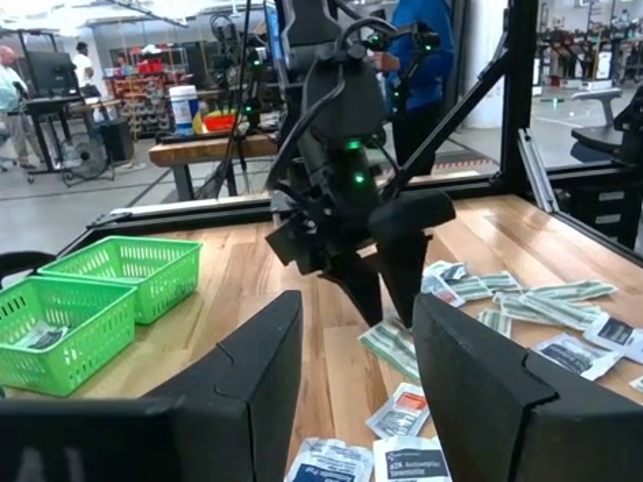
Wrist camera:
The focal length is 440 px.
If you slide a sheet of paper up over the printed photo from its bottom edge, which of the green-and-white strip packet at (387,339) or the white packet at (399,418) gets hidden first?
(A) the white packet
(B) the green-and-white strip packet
A
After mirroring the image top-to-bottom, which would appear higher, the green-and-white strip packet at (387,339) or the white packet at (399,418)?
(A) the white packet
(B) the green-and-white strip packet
A
